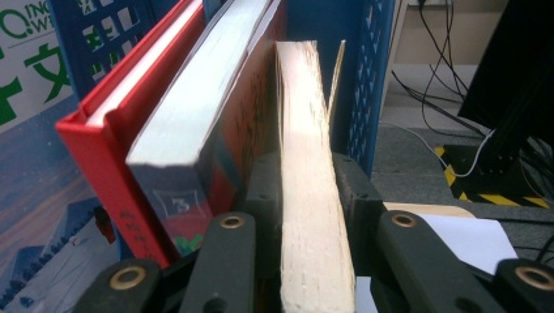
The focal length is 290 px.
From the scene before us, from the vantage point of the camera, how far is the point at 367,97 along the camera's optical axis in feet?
0.539

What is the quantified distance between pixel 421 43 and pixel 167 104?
1510 millimetres

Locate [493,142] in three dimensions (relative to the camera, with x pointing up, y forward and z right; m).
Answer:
(0.061, 1.178, 0.906)

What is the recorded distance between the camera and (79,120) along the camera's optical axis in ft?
0.214

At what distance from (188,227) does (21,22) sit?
0.632 feet

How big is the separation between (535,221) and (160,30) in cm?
146.5

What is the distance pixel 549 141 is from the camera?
115.6cm

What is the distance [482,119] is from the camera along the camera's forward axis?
125.7cm

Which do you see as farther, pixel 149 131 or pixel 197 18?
pixel 197 18

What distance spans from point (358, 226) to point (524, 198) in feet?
4.824

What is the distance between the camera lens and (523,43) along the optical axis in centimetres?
98.4

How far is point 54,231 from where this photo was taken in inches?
8.06

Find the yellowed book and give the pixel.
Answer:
[307,196]

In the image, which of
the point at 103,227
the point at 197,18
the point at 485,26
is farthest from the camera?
the point at 485,26

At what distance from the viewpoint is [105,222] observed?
242 mm

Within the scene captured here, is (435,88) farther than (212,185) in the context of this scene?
Yes

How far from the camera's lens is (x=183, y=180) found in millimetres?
62

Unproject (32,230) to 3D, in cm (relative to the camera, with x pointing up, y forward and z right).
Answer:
(-5.0, 19.1, -16.6)
